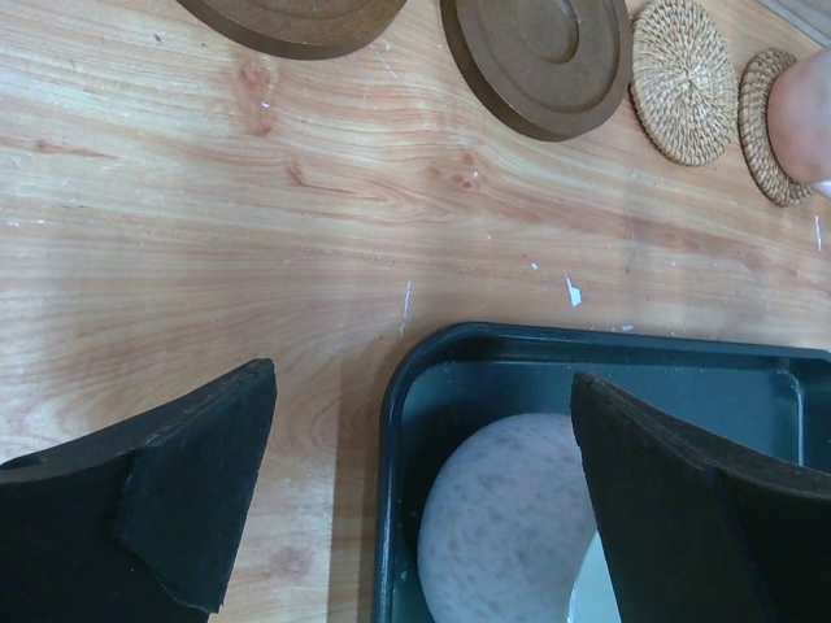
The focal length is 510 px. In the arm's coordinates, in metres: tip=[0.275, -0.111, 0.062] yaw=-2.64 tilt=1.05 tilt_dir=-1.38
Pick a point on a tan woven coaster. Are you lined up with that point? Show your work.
Tan woven coaster: pixel (684, 90)
Where the gripper would land, going straight down: (357, 375)
Offset right in the picture ≈ 0.187 m
Offset up in the picture ≈ 0.164 m
Picture right, in the arm's axes = (cos(yaw), sin(yaw)) = (cos(-2.64), sin(-2.64)) = (-0.877, -0.481)
Picture up, in the arm's axes = (-sin(yaw), cos(yaw)) = (0.481, -0.877)
Move = offset right × picture right + offset up × picture up = 0.187 × (-0.877, -0.481) + 0.164 × (0.481, -0.877) = (-0.085, -0.234) m
Goal = tip + move = (0.275, -0.111) + (-0.085, -0.234) = (0.190, -0.345) m
Distance to move = √((-0.085)² + (-0.234)²) = 0.249 m
Lined up (within 0.02 m)? 0.249 ≥ 0.02, so no
